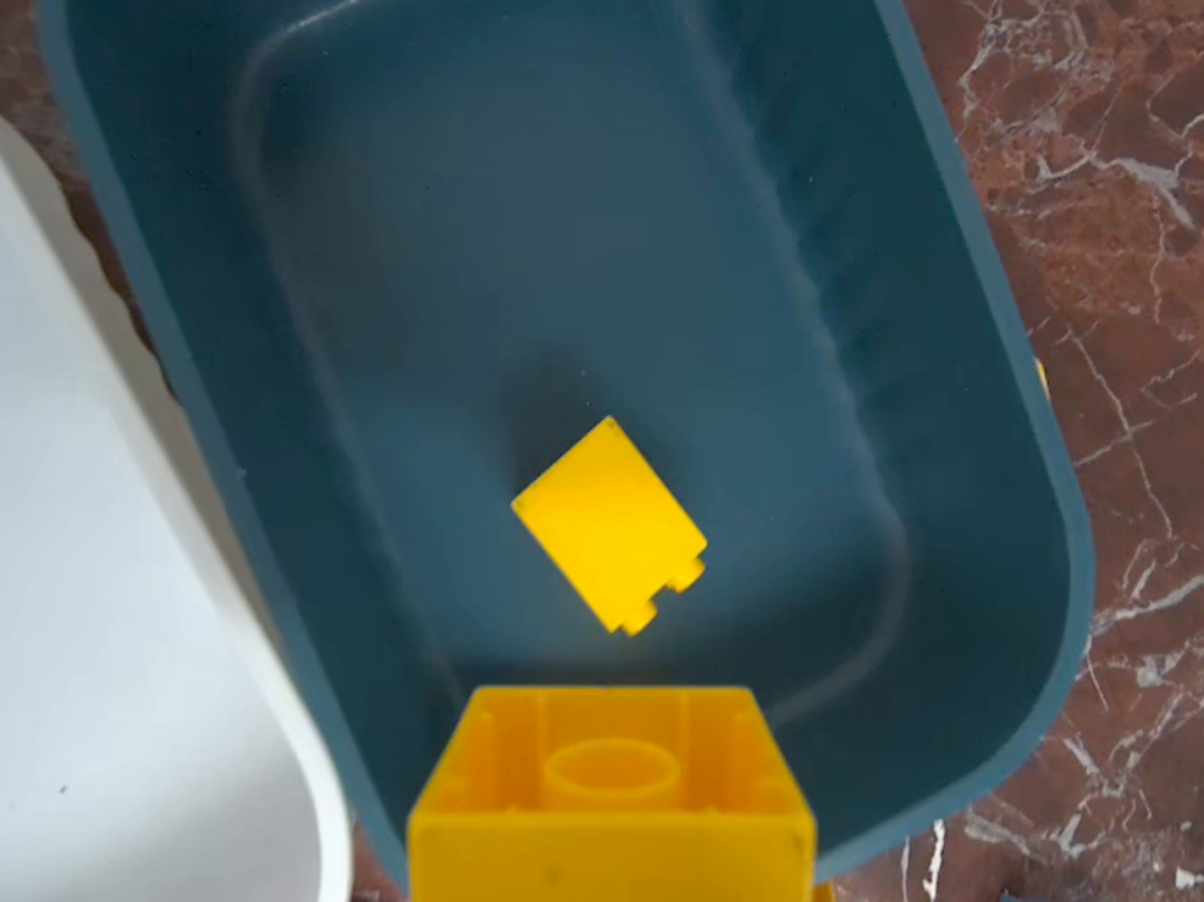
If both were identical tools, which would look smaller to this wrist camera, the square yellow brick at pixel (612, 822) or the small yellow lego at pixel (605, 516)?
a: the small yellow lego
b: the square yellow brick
a: the small yellow lego
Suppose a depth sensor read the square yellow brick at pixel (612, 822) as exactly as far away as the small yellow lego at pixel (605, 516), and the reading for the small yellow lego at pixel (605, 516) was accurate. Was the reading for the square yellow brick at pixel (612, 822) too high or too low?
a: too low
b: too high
b: too high
